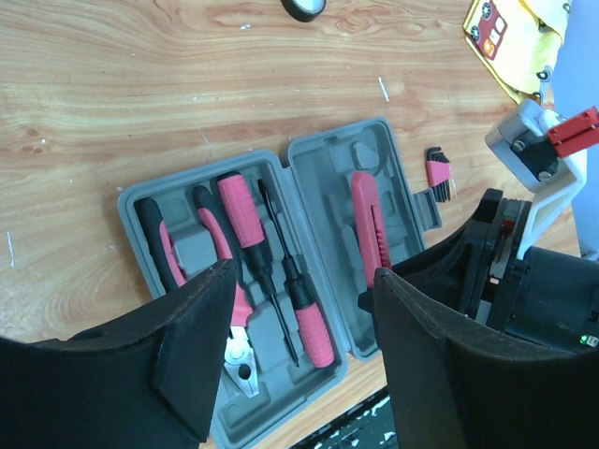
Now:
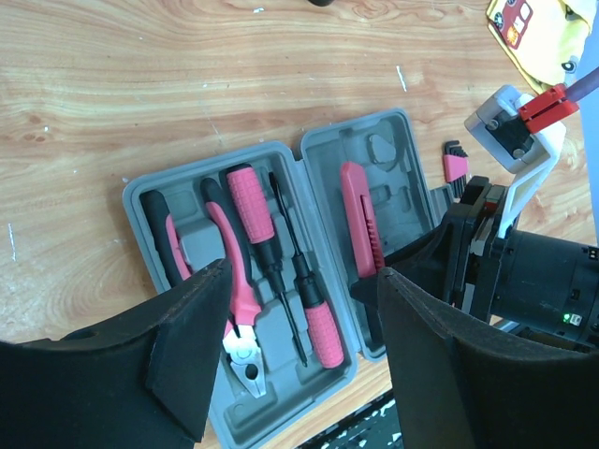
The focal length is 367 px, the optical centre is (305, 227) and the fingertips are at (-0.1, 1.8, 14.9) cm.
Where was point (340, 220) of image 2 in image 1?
[327, 224]
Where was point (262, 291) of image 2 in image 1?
[253, 293]
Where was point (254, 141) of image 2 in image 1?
[243, 150]
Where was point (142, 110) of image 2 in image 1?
[136, 122]
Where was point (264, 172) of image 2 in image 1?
[253, 179]
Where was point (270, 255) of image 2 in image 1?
[260, 259]
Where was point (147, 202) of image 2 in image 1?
[141, 209]
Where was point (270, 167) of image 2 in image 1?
[258, 175]
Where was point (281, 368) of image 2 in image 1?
[273, 368]
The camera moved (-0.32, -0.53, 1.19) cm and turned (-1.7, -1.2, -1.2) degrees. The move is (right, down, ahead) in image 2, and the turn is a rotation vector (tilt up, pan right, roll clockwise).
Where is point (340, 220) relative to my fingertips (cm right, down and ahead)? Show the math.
In image 1: (327, 224)
Lens distortion: small
Without the rotation = (327, 224) rotated by (1.7, 1.2, 1.2) degrees = (335, 214)
Parallax in y = 214 - 220 = -6 px, too small to triangulate
Depth by eye: about 31.6 cm
Right of the camera = (x - centre x) * depth / focal length = (340 - 305) * 31.6 / 367 = 3.0 cm
Down from the camera = (y - centre y) * depth / focal length = (220 - 227) * 31.6 / 367 = -0.6 cm
From the fingertips = (right, down, depth) - fingertips = (3.0, -0.6, 31.6) - (-0.1, 1.8, 14.9) = (3.1, -2.4, 16.7) cm
Between the fingers? no
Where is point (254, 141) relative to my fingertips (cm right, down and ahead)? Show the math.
In image 1: (243, 150)
Lens distortion: small
Without the rotation = (243, 150) rotated by (1.7, 1.2, 1.2) degrees = (252, 138)
Parallax in y = 138 - 141 = -3 px, too small to triangulate
Depth by eye: about 28.4 cm
Right of the camera = (x - centre x) * depth / focal length = (254 - 305) * 28.4 / 367 = -3.9 cm
Down from the camera = (y - centre y) * depth / focal length = (141 - 227) * 28.4 / 367 = -6.7 cm
From the fingertips = (right, down, depth) - fingertips = (-3.9, -6.7, 28.4) - (-0.1, 1.8, 14.9) = (-3.8, -8.5, 13.5) cm
Between the fingers? no
